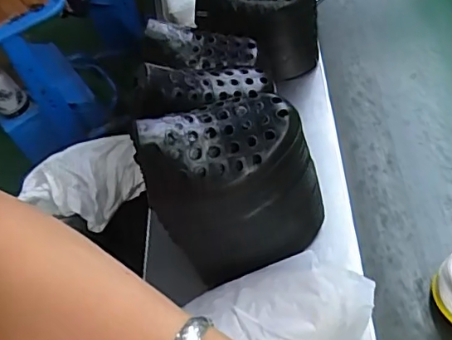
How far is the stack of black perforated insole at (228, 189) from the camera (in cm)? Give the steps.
Edge pixels: (213, 103), (256, 270)
Physical size ≈ 16.7 cm
Apparent size = √((256 - 213)² + (270 - 103)²) = 172 px
Focal length ≈ 500 px
Depth = focal length · physical size / apparent size = 500 · 16.7 / 172 = 48.5 cm
